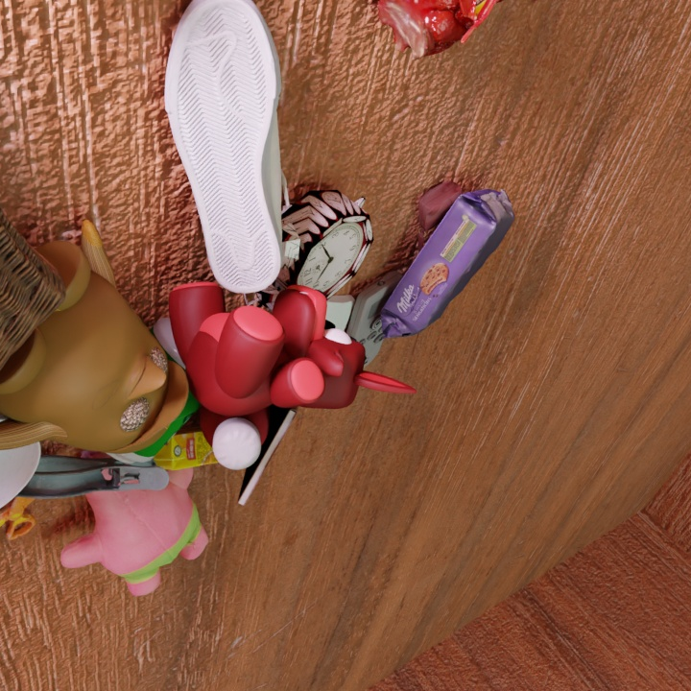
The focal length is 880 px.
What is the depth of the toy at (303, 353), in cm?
80.1
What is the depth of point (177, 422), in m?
0.832
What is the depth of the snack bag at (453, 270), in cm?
103.7
